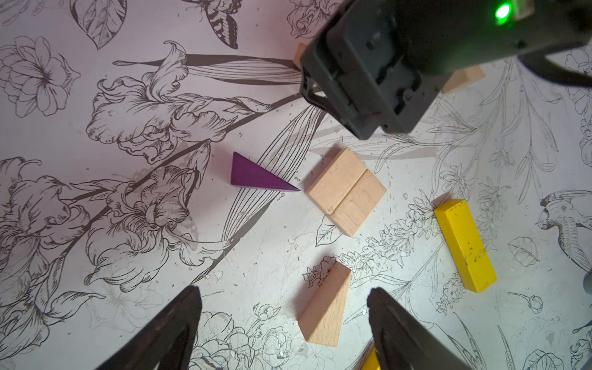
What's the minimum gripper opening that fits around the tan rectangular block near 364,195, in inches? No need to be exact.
1 in or so.
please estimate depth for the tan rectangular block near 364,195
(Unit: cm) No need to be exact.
Depth: 20 cm.
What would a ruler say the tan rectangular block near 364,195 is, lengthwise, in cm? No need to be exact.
close to 6 cm
